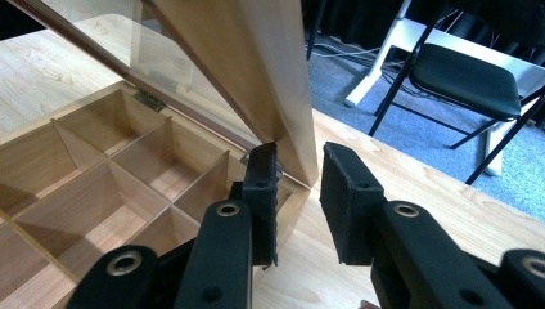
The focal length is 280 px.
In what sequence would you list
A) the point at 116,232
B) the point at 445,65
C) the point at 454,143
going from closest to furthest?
1. the point at 116,232
2. the point at 445,65
3. the point at 454,143

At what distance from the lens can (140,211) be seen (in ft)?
0.83

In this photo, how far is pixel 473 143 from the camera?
146.3 cm

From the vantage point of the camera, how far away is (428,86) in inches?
37.76

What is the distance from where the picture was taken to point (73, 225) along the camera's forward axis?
0.740 ft

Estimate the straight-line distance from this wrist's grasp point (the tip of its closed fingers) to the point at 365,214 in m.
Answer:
0.04

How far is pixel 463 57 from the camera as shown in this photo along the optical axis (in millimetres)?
1102

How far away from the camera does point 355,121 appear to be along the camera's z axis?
143.9cm

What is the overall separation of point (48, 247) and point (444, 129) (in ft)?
5.64

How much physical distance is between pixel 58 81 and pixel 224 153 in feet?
1.01

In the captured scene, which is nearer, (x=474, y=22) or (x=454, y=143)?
(x=454, y=143)

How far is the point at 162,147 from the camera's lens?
27.8cm

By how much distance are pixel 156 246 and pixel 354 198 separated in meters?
0.19

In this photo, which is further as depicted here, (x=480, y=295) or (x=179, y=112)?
(x=179, y=112)

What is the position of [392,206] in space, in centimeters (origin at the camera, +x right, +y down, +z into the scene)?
(3.1, 1.3, 7.2)

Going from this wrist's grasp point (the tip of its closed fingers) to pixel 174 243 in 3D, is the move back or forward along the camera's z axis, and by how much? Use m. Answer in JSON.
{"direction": "forward", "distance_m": 0.128}

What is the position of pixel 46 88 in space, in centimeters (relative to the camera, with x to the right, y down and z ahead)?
(-30.3, -8.9, 37.3)

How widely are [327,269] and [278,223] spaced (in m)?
0.10

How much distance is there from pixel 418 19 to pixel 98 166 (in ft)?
6.38

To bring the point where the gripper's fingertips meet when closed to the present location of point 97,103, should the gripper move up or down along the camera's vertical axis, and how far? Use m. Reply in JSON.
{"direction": "up", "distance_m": 0.055}

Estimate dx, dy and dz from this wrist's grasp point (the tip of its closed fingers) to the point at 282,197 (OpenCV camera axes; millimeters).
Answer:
(0, 30, 125)

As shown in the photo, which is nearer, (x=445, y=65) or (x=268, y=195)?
(x=268, y=195)

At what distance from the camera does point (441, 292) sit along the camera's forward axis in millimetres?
47

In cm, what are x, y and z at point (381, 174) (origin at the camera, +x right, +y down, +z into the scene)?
(14.2, 2.6, 36.5)

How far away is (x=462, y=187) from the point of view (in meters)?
0.37

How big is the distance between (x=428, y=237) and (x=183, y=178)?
27.6 cm

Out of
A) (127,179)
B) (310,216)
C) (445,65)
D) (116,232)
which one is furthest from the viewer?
(445,65)
